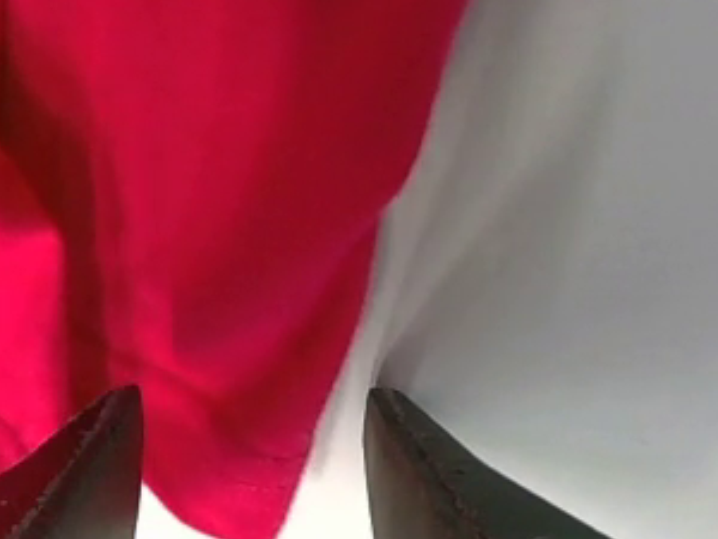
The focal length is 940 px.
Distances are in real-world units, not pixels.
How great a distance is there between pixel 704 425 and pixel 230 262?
0.221 ft

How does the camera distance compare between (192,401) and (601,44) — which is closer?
(601,44)

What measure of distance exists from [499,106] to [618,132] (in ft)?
0.046

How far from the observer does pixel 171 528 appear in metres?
0.203

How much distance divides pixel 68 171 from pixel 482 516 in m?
0.082

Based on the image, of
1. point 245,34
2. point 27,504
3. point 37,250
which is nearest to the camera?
point 27,504

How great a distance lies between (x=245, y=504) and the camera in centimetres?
16.0

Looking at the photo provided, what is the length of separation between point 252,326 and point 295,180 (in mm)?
29

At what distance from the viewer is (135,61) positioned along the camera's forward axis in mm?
123

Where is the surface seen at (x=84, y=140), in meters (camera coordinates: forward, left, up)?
(0.135, 0.040, 0.019)

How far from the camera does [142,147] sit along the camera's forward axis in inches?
5.16

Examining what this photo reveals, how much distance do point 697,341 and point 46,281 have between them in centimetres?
9.7

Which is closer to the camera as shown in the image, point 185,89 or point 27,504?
point 27,504

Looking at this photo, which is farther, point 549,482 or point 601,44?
point 549,482

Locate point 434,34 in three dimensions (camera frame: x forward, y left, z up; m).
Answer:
(0.106, -0.008, 0.026)

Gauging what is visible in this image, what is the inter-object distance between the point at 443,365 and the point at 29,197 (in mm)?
68

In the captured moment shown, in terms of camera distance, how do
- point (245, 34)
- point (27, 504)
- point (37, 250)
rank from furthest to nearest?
point (37, 250), point (245, 34), point (27, 504)

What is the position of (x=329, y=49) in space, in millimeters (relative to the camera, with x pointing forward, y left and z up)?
(110, 4, 26)

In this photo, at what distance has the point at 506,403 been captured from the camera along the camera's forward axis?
0.460 feet

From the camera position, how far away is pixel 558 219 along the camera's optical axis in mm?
120

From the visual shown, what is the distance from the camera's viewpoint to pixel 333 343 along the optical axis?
13.9 centimetres

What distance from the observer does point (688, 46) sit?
4.02 inches

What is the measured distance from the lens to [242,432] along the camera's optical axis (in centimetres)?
15.4
